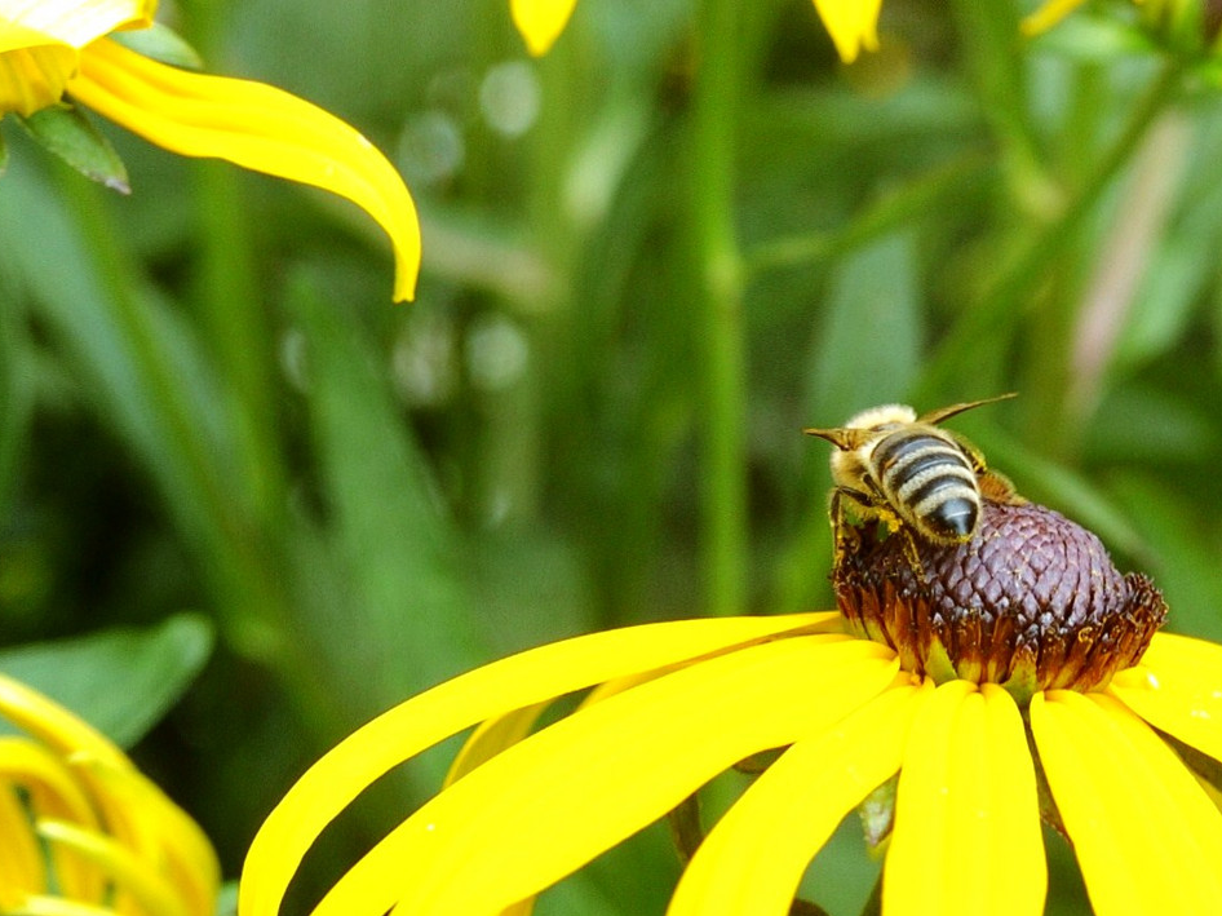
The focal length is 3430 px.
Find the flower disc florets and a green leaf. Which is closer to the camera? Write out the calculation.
Flower disc florets: pixel (1001, 602), depth ≈ 20.7 cm
Green leaf: pixel (57, 669), depth ≈ 25.8 cm
Comparison: 20.7 < 25.8
Closer: flower disc florets
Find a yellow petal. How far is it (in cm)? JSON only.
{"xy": [437, 728], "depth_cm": 19.0}
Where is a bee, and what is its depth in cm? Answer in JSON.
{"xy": [910, 474], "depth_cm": 21.6}
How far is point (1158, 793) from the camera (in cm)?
18.8
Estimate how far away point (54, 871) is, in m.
0.233
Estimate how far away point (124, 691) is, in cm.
25.2
